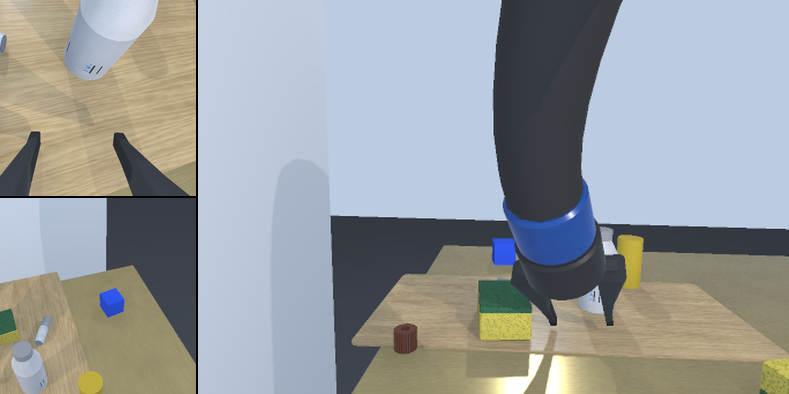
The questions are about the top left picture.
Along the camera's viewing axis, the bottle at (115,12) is 3.9 inches out.
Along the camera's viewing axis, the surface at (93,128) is 6.3 inches out.
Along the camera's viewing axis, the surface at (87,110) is 6.4 inches out.
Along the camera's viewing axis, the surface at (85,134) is 6.1 inches out.
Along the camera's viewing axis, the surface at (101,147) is 6.2 inches out.
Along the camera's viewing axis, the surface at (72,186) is 5.5 inches out.
